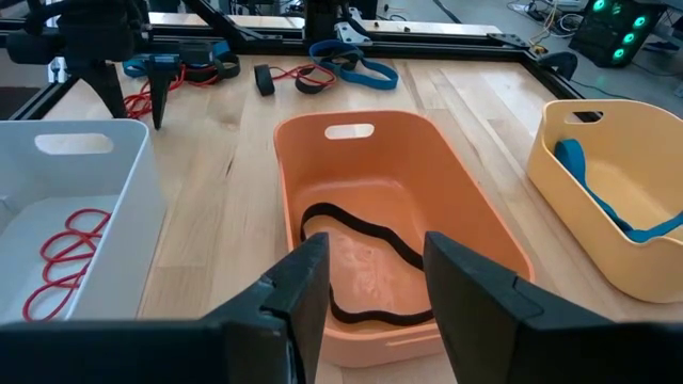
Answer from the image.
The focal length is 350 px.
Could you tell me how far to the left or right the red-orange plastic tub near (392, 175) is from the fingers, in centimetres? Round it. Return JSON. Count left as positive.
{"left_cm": -4}
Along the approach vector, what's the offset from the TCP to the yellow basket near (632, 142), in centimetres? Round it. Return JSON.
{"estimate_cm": 28}
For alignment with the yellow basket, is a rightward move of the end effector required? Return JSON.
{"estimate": true}
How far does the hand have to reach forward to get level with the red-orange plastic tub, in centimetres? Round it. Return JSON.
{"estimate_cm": 24}
